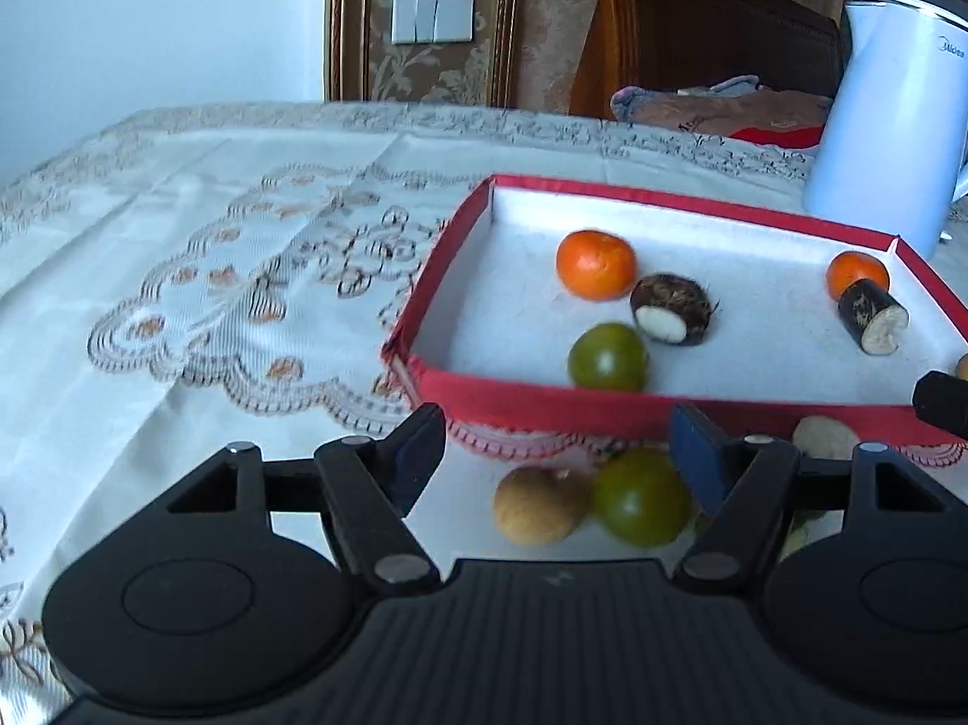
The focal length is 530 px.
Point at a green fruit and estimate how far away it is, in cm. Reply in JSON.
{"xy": [608, 357], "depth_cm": 20.6}
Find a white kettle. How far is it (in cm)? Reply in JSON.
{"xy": [890, 169], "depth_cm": 38.5}
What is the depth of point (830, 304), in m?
0.309
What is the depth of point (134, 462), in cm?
14.8
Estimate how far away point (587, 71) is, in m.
1.209
